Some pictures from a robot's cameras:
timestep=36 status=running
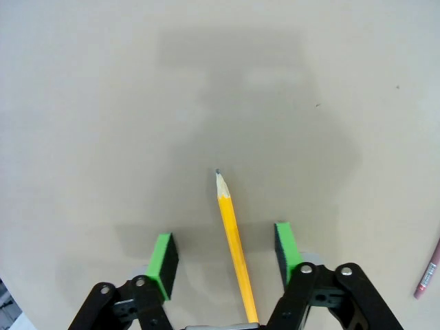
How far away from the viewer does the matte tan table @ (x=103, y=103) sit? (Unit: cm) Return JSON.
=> {"estimate_cm": 13.6}
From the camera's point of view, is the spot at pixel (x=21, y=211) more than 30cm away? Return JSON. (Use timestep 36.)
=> {"estimate": false}
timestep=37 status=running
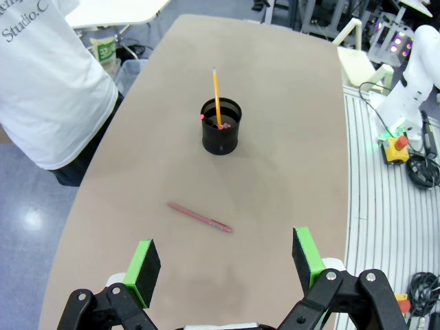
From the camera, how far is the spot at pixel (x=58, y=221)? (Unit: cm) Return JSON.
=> {"estimate_cm": 139.1}
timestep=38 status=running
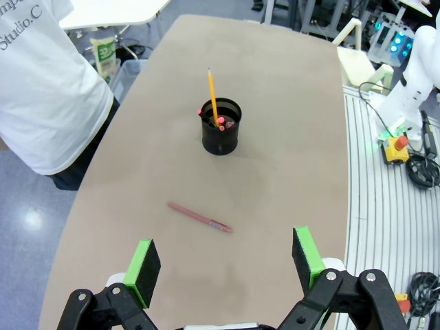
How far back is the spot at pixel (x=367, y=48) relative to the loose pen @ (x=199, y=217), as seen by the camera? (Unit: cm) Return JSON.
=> {"estimate_cm": 177.5}
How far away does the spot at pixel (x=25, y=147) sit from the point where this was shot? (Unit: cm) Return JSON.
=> {"estimate_cm": 54.2}
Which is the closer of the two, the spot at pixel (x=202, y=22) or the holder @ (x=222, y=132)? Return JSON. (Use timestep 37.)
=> {"estimate": "holder @ (x=222, y=132)"}
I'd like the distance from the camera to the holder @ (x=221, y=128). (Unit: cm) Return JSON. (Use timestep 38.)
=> {"estimate_cm": 47.2}
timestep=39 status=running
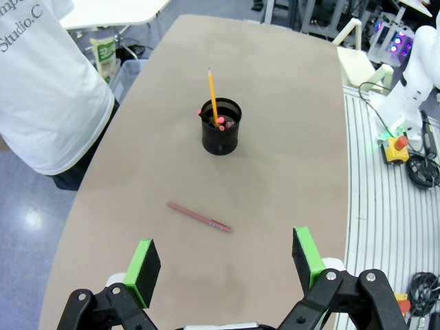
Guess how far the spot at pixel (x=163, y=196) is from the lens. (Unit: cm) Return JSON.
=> {"estimate_cm": 51.3}
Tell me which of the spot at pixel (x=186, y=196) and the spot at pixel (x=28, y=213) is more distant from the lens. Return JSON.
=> {"estimate": "spot at pixel (x=28, y=213)"}
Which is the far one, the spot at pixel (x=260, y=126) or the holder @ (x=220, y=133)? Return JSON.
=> {"estimate": "spot at pixel (x=260, y=126)"}
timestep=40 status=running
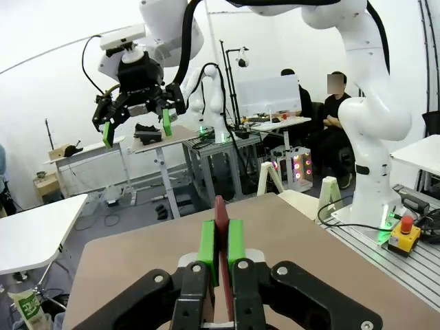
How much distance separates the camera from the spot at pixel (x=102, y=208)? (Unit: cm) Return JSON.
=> {"estimate_cm": 332.2}
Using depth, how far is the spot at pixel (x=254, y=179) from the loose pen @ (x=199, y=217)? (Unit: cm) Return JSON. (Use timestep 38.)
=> {"estimate_cm": 14.3}
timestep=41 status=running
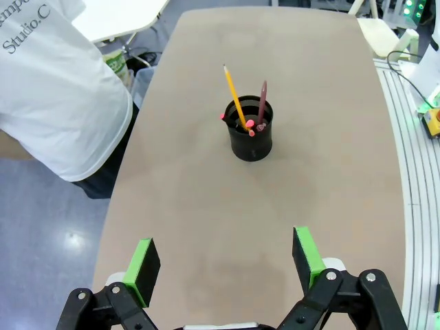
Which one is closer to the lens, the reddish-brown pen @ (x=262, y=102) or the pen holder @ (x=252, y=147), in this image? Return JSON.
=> {"estimate": "reddish-brown pen"}
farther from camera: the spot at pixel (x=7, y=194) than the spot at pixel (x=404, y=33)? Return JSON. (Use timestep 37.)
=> {"estimate": false}
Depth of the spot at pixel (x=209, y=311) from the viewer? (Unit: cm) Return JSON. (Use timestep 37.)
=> {"estimate_cm": 41.4}
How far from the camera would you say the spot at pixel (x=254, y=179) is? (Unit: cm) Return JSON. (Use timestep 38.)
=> {"estimate_cm": 53.6}
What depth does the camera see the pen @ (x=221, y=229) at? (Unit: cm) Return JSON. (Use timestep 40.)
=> {"estimate_cm": 14.7}
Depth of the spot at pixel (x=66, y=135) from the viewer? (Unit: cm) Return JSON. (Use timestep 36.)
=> {"estimate_cm": 14.4}
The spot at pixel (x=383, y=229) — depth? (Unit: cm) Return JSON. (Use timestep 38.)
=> {"estimate_cm": 62.1}
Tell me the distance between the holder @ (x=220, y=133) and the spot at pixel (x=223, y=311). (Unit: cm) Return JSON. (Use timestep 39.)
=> {"estimate_cm": 34.2}
